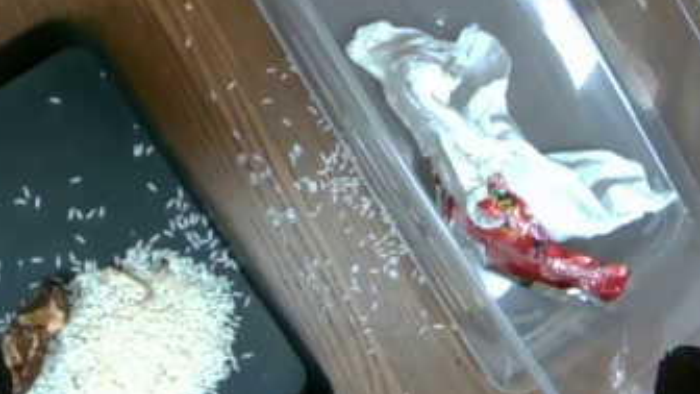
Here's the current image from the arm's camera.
### Would a 14 centimetres advance of the TCP along its approach vector fall short of the black tray at pixel (34, 121)?
yep

### Along the gripper's pointing direction, would the red snack wrapper at pixel (526, 255) lie beyond a 60 centimetres advance?
nope

### Test item: indicate whether the black tray at pixel (34, 121) is located left or right of the gripper.
left

### How far must I translate sideways so my jaws align with the red snack wrapper at pixel (526, 255)? Use centimetres. Round it.
11 centimetres to the right

